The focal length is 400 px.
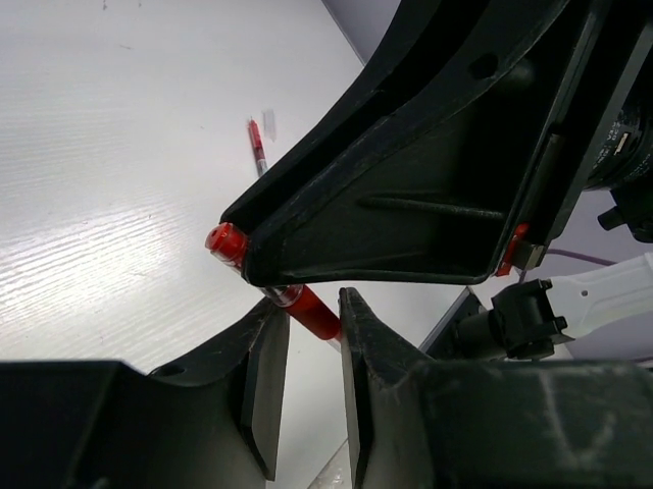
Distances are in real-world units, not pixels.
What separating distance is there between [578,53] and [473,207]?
0.151 ft

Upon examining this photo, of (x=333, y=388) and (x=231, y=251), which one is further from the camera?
(x=333, y=388)

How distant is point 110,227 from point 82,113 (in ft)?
0.37

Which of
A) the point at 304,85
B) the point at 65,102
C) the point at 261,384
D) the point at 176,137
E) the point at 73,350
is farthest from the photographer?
the point at 304,85

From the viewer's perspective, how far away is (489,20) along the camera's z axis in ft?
0.33

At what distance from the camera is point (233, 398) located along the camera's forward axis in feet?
0.20

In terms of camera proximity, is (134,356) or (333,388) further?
(333,388)

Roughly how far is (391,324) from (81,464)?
1.559 ft

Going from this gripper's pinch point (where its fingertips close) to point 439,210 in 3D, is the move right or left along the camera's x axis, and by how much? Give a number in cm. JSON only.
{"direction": "right", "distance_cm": 3.7}

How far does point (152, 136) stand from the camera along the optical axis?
386 mm

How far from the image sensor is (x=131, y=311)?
30.5 cm

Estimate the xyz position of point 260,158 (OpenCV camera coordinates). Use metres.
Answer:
(-0.079, -0.106, 0.460)

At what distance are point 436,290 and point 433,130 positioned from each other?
50.6 centimetres

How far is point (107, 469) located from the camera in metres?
0.03

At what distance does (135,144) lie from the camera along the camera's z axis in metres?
0.37

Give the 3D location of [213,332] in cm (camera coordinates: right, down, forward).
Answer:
(-9.9, 7.0, 34.1)

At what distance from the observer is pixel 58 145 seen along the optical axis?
0.32 metres

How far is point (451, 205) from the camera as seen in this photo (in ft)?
0.38

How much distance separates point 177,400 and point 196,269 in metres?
0.33

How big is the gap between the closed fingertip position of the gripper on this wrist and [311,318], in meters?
0.03

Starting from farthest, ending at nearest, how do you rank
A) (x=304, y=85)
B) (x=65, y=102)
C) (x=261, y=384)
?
(x=304, y=85)
(x=65, y=102)
(x=261, y=384)

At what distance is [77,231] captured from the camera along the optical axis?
0.30 metres

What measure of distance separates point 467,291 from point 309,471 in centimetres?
39.9

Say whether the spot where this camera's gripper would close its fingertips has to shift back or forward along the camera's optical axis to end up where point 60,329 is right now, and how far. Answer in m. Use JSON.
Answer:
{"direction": "forward", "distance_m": 0.121}

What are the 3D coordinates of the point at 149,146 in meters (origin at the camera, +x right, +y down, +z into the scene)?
(-0.171, -0.099, 0.378)

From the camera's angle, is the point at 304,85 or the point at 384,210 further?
the point at 304,85

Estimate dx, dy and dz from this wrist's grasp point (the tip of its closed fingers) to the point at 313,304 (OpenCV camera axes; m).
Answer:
(0.001, 0.000, -0.026)
